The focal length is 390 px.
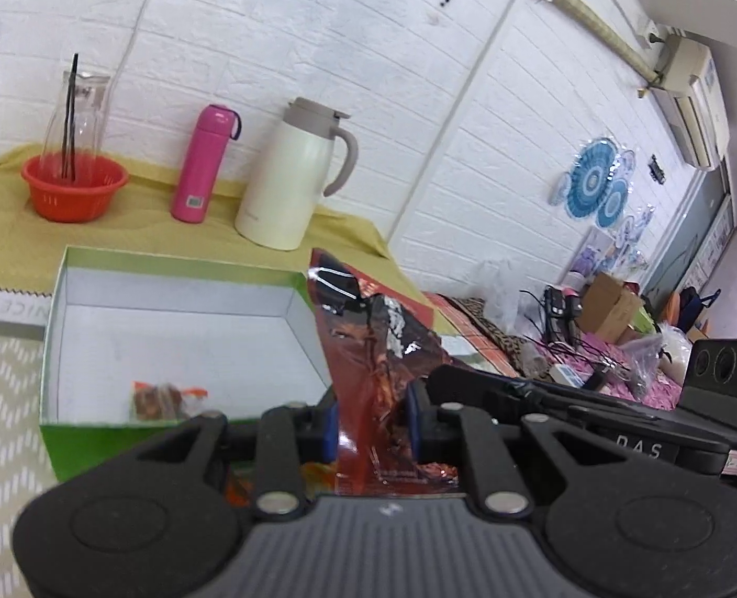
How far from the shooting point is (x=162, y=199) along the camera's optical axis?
0.605m

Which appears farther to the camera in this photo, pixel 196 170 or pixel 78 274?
pixel 196 170

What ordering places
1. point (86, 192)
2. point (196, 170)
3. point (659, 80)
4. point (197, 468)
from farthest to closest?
point (659, 80)
point (196, 170)
point (86, 192)
point (197, 468)

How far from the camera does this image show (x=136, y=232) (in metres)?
0.499

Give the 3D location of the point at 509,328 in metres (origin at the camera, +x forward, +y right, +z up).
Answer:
(0.996, 0.377, -0.079)

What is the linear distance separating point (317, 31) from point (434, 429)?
0.710 meters

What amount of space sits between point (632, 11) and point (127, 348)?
1.492 meters

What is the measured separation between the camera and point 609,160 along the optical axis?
112.8 cm

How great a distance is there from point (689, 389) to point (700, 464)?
0.105 m

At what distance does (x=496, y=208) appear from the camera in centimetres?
102.4

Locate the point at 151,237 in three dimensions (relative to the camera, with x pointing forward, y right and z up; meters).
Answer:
(0.510, -0.324, 0.090)

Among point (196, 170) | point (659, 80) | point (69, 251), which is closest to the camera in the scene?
point (69, 251)

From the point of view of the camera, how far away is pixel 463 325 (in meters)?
0.926

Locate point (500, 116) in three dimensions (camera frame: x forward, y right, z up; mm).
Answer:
(847, 320, 452)

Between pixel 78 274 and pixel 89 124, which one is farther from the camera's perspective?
pixel 89 124

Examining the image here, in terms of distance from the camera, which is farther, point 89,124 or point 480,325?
point 480,325

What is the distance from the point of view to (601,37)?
0.774 metres

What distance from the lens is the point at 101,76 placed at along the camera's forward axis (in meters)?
0.377

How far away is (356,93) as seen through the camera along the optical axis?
68.2cm

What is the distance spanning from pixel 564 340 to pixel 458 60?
2.983 feet

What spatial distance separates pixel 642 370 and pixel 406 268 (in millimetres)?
917

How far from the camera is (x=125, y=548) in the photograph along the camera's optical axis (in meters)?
0.042

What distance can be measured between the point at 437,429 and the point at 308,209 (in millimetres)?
608
